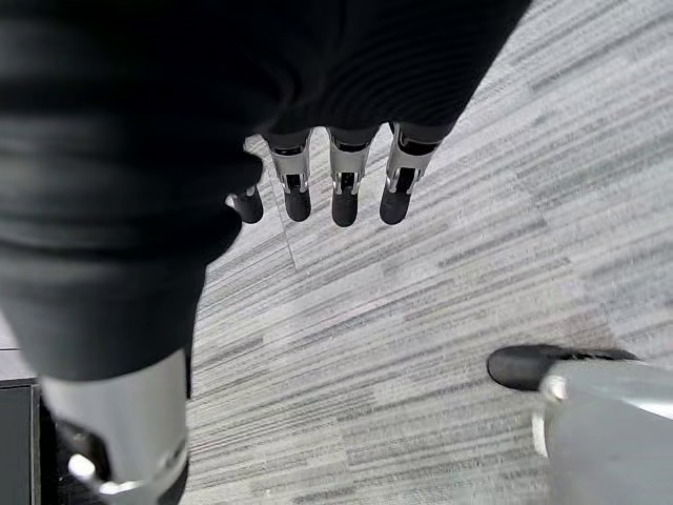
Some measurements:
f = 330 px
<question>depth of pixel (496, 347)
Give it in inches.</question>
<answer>roughly 20.4 inches</answer>
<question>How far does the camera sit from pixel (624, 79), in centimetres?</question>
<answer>roughly 50.7 centimetres</answer>
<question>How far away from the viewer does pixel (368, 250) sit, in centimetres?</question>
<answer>roughly 64.2 centimetres</answer>
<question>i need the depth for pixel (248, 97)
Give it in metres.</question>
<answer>roughly 0.054 metres</answer>
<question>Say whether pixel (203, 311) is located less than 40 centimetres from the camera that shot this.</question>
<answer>no</answer>
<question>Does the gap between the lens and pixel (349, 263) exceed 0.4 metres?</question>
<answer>yes</answer>
